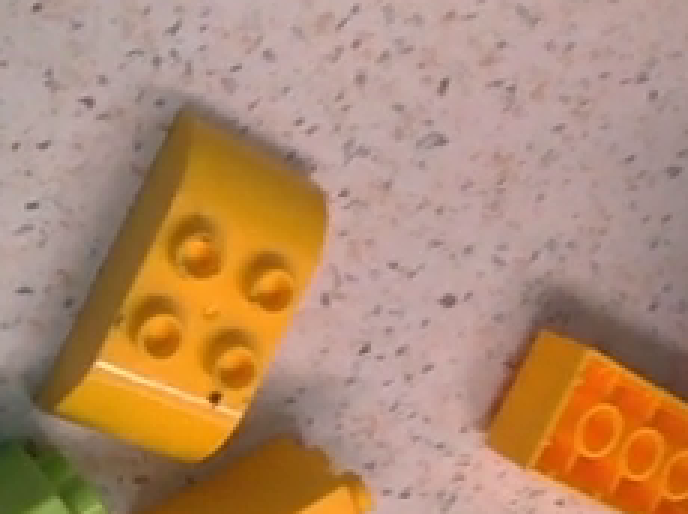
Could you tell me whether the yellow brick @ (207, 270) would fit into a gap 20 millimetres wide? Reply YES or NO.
NO

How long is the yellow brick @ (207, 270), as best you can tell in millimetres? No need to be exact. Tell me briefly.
Around 60 millimetres, longest side.

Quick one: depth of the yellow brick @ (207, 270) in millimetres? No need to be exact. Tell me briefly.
About 211 millimetres from the camera.

